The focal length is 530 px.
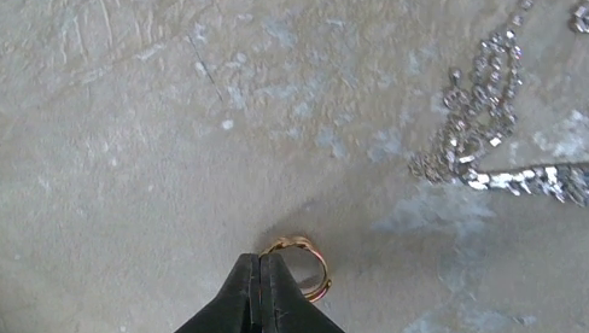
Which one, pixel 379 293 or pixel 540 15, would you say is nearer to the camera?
pixel 540 15

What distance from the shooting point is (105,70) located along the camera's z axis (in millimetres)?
142

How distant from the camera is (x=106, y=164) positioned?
149 mm

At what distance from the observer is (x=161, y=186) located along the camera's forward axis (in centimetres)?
15.0

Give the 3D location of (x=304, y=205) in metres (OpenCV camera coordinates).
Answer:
(0.003, 0.011, 0.148)

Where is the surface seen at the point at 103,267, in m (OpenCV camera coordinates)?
(-0.060, 0.031, 0.159)

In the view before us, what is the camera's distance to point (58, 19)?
14.0 cm

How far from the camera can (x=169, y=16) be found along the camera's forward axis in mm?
137

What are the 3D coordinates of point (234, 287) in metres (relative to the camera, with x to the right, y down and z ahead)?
(-0.013, 0.026, 0.111)

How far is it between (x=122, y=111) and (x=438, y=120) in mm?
85

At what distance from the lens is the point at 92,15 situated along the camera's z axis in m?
0.14

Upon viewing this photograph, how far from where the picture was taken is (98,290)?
16.1 cm

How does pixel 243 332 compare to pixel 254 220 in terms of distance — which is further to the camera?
pixel 254 220

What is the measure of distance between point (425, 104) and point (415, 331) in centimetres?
6.7

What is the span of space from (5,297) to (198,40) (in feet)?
0.35

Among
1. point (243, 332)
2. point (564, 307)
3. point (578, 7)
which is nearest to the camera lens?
point (243, 332)

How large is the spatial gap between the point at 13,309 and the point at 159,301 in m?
0.05

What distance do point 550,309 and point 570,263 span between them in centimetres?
1.5

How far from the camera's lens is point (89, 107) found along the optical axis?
0.477ft

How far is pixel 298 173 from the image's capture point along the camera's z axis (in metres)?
0.14

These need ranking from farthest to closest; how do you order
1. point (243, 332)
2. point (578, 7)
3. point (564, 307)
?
point (564, 307)
point (578, 7)
point (243, 332)

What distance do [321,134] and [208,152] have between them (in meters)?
0.03

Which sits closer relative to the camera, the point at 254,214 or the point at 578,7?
the point at 578,7
